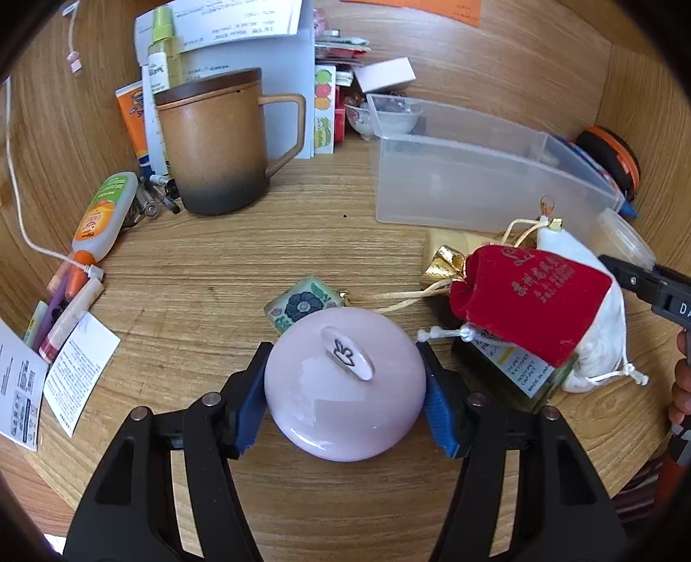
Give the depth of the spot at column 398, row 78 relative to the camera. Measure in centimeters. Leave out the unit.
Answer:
25.0
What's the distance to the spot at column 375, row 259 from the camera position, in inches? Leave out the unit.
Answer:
6.9
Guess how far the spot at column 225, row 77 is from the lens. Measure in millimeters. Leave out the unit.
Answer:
121
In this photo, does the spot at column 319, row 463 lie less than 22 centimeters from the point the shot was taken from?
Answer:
Yes.
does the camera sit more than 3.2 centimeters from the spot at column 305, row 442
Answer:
Yes.
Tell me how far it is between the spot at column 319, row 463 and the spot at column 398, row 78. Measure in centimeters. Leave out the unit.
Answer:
36.6
